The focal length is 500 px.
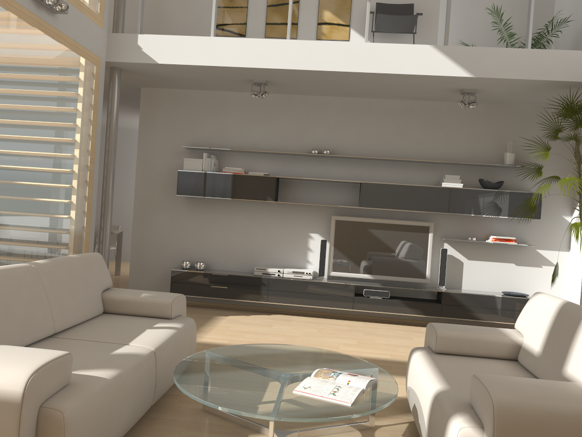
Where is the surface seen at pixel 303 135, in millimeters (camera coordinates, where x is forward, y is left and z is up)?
(6238, -151, 1030)

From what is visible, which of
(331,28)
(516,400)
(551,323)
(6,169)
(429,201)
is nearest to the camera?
(516,400)

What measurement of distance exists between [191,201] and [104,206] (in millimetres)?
1153

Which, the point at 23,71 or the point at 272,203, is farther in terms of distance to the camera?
the point at 272,203

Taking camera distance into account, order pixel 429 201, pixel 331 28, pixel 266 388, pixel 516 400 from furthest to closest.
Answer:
1. pixel 331 28
2. pixel 429 201
3. pixel 266 388
4. pixel 516 400

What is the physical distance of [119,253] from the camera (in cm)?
842

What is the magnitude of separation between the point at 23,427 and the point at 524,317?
2.79m

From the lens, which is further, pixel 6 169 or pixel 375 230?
pixel 375 230

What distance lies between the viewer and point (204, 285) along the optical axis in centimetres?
606

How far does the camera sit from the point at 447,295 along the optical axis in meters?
5.80

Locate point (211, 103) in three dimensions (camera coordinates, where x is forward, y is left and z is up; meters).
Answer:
(6.34, 1.00, 1.45)

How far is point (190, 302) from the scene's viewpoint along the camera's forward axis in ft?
20.9

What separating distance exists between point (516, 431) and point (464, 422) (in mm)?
228

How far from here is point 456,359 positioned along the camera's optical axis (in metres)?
3.06

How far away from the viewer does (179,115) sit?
6378 millimetres

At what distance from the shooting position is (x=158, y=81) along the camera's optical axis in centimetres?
605

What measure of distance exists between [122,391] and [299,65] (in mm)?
3722

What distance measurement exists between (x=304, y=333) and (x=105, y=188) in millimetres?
2673

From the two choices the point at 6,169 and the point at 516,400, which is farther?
the point at 6,169

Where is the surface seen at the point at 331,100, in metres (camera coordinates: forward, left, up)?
(6.20, -0.50, 1.45)

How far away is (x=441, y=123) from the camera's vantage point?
6086 millimetres

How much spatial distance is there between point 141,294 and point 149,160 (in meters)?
3.11

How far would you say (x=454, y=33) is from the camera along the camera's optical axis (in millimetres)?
7136
